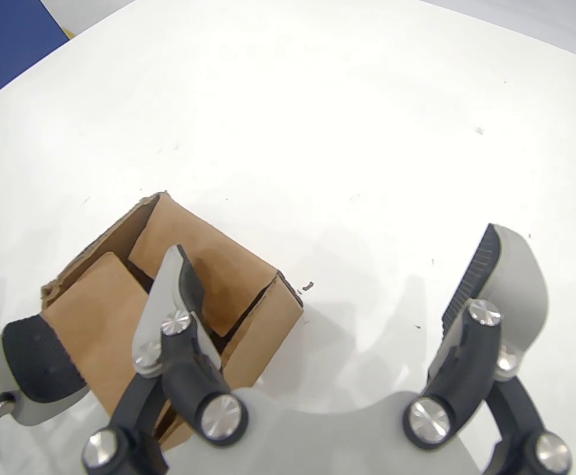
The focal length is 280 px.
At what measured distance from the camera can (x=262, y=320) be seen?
135 mm

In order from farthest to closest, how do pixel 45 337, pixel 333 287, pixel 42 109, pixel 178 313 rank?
pixel 42 109 > pixel 333 287 > pixel 45 337 > pixel 178 313

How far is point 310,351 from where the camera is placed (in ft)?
0.591

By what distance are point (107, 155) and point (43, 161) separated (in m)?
0.071

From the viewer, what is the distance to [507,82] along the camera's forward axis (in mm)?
254

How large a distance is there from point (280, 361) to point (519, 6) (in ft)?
7.256

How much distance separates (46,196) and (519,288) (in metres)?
0.351

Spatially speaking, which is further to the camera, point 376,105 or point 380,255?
point 376,105

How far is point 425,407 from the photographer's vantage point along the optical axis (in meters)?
0.055

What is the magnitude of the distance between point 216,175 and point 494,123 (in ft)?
0.843

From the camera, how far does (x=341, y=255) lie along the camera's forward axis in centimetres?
20.4

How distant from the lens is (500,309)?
0.071 metres

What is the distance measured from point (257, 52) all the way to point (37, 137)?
25.8 centimetres

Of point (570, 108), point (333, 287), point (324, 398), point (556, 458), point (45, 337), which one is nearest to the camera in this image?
point (556, 458)

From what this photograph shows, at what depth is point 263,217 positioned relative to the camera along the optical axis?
22.6 centimetres

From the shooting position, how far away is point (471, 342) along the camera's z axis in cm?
6.7

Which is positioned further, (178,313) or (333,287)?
(333,287)

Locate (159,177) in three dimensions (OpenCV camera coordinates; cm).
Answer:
(-11.1, -5.3, 26.0)

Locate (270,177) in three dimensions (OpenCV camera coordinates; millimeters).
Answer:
(-12, -52, 243)

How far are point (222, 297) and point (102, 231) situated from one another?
0.568 ft

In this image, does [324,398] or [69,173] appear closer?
[324,398]

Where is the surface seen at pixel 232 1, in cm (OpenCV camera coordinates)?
(-7.8, -33.1, 38.4)

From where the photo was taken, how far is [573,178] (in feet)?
0.661
